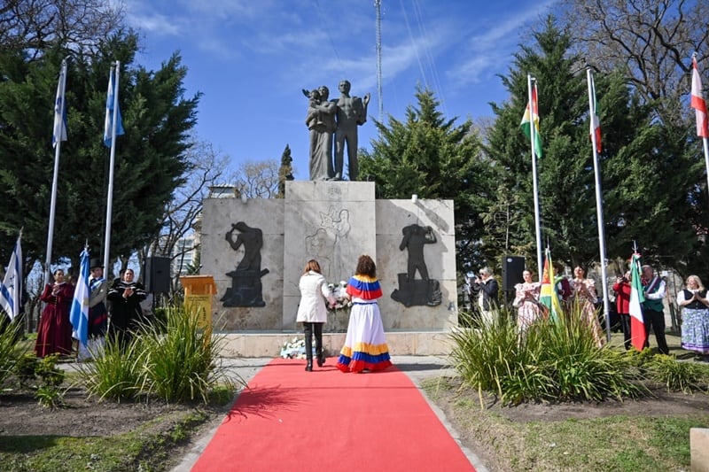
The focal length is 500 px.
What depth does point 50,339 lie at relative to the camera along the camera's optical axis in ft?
32.4

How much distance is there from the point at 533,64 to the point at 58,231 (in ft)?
58.8

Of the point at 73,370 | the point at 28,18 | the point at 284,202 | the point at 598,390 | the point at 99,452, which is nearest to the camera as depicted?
the point at 99,452

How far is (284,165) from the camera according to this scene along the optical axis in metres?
33.3

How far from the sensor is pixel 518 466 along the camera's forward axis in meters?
4.07

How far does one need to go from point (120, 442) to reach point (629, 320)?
36.7 feet

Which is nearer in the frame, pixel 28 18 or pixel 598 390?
pixel 598 390

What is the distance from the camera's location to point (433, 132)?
23.7 metres

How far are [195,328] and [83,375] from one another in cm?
144

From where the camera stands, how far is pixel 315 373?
26.0ft

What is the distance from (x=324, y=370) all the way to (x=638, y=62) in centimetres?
2162

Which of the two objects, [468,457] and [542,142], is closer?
[468,457]

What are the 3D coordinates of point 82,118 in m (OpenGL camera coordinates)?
(-8.23, 3.57, -15.16)

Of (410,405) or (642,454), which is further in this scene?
(410,405)

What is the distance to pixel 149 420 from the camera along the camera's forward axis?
16.6ft

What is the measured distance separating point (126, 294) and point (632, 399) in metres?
8.08

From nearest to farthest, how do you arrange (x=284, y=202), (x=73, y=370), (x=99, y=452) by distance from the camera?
1. (x=99, y=452)
2. (x=73, y=370)
3. (x=284, y=202)

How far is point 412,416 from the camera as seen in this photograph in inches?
217

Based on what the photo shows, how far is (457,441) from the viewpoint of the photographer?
480 cm

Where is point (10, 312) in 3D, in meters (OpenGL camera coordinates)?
(-6.04, -1.34, -8.78)

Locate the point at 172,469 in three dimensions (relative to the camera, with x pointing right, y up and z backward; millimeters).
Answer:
(-1481, -1902, -4070)

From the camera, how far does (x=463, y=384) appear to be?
20.4 feet

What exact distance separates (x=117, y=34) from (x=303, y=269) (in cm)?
1136
